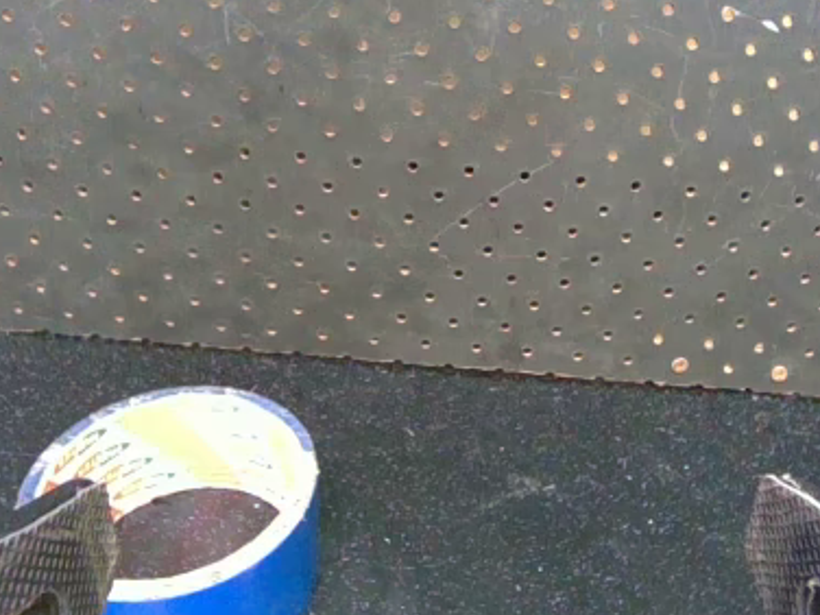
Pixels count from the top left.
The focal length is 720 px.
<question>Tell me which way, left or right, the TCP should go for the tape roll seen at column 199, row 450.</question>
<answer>left</answer>
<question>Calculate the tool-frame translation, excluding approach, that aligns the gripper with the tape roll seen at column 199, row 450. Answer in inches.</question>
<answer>left: 3.8 inches, down: 4.8 inches</answer>
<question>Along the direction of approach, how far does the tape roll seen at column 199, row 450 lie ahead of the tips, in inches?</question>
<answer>5.5 inches</answer>
